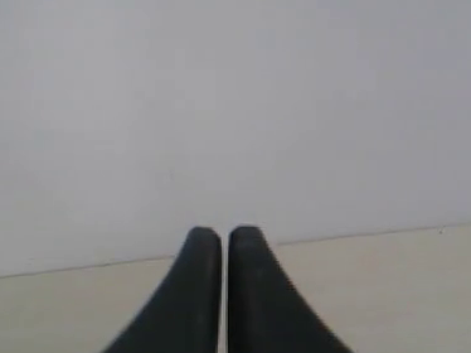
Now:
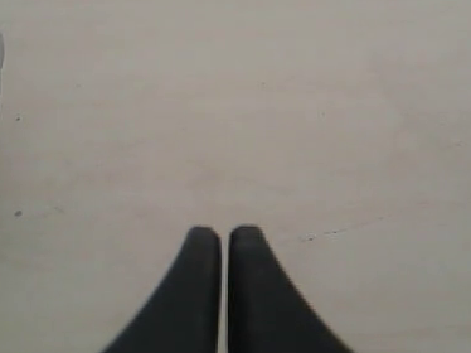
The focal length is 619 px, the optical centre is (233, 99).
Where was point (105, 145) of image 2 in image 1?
out of view
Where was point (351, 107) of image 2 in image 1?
out of view
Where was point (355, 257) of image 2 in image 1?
out of view
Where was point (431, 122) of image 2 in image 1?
out of view
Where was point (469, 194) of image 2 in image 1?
out of view
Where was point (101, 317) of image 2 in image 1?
out of view
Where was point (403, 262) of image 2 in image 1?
out of view
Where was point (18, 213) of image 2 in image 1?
out of view
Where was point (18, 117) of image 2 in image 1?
out of view
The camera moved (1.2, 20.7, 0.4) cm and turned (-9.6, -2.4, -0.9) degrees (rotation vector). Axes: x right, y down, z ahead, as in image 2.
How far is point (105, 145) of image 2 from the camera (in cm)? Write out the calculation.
Same point in image 1: out of view, so can't triangulate
Depth by eye ≈ 43.7 cm
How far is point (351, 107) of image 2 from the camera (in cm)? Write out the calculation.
Same point in image 1: out of view, so can't triangulate
Depth by eye ≈ 45.1 cm
